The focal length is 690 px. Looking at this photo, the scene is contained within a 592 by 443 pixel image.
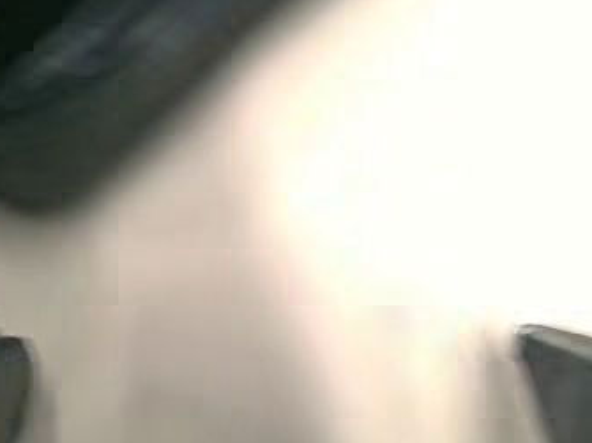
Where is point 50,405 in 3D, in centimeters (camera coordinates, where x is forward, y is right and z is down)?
(10.6, -4.0, 2.9)

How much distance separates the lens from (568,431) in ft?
0.289

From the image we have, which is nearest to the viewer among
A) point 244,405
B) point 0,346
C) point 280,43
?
point 0,346

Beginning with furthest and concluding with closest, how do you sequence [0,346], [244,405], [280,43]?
1. [280,43]
2. [244,405]
3. [0,346]

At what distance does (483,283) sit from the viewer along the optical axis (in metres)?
0.118

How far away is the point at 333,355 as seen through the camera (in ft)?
0.372

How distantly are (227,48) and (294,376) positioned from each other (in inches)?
2.28

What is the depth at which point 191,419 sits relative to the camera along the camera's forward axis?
10.9cm

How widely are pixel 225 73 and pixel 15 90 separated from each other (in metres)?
0.041

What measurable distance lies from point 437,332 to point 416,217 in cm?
2.1

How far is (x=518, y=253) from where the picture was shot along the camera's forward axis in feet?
0.393

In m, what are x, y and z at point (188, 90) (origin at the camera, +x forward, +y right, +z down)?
(0.122, -0.019, -0.023)

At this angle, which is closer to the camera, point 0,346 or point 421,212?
point 0,346

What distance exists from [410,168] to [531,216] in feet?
0.072

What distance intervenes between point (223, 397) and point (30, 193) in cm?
4.6

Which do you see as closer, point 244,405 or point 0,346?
point 0,346

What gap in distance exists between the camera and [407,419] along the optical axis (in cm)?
10.8

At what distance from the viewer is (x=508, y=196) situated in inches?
4.91

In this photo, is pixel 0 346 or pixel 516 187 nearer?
pixel 0 346

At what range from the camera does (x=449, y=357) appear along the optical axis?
0.112 m

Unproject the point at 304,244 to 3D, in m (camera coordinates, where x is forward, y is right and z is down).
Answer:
(0.121, 0.001, 0.004)

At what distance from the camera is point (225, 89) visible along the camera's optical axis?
0.130m
